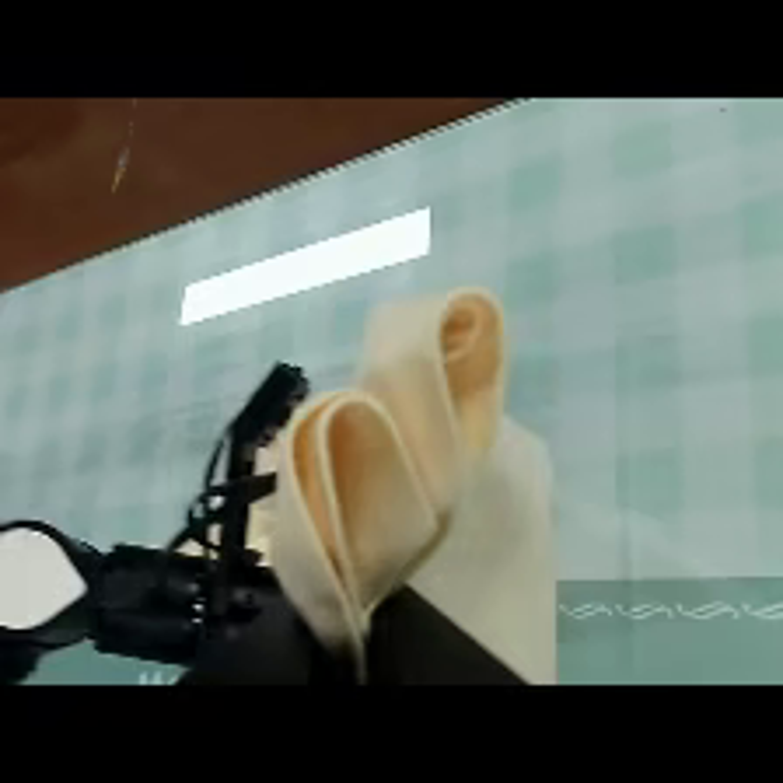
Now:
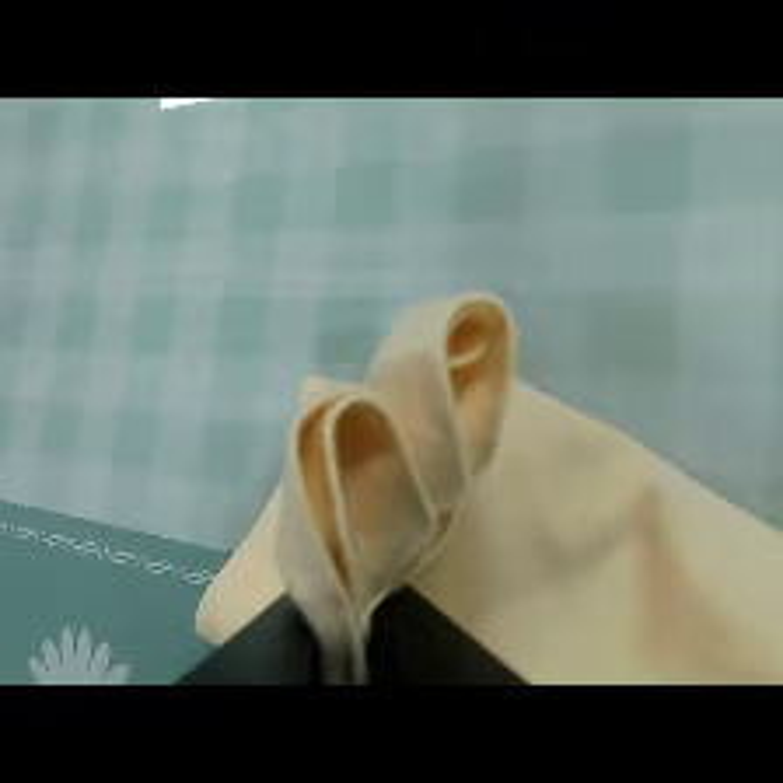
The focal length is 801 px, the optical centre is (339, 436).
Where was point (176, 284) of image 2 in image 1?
[217, 393]
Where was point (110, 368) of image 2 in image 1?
[167, 461]
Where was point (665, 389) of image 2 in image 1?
[560, 401]
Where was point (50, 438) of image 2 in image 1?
[119, 522]
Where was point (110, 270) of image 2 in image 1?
[164, 391]
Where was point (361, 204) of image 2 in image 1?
[349, 318]
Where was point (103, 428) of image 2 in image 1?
[163, 506]
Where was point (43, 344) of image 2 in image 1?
[112, 453]
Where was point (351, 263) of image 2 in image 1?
[344, 357]
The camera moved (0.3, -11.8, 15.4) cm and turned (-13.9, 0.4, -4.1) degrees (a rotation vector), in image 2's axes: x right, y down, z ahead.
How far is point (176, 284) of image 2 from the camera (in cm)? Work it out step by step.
Match in image 1: (217, 393)
Lens distortion: small
Corrected for the turn = (217, 393) rotated by (13.9, -0.4, 4.1) degrees = (216, 182)
Parallax in y = 182 − 284 = -102 px
Pixels from centre = 182 − 436 = -254 px
Depth = (focal length × move down − pixels from centre × move ahead) ÷ parallax = (801 × (-11.8) − (-254) × 15.4) ÷ (-102) = (-9451.8 − (-3911.6)) ÷ (-102) = -5540.2 ÷ (-102) = 54.3 cm
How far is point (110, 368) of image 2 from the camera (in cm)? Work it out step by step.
Match in image 1: (167, 461)
Lens distortion: small
Corrected for the turn = (167, 461) rotated by (13.9, -0.4, 4.1) degrees = (163, 251)
Parallax in y = 251 − 368 = -117 px
Pixels from centre = 251 − 436 = -185 px
Depth = (focal length × move down − pixels from centre × move ahead) ÷ parallax = (801 × (-11.8) − (-185) × 15.4) ÷ (-117) = (-9451.8 − (-2849)) ÷ (-117) = -6602.8 ÷ (-117) = 56.4 cm
